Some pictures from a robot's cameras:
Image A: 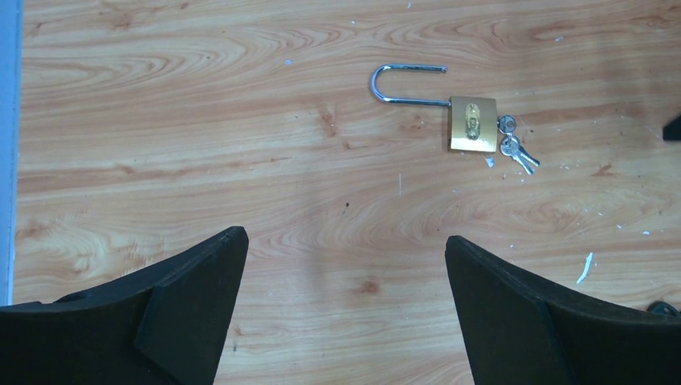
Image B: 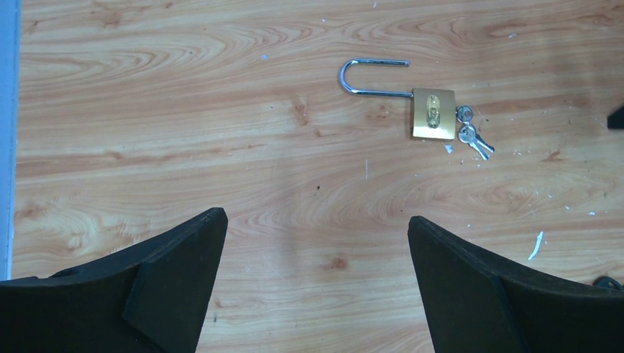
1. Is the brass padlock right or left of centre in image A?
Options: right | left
right
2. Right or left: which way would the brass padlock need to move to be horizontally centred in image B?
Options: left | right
left
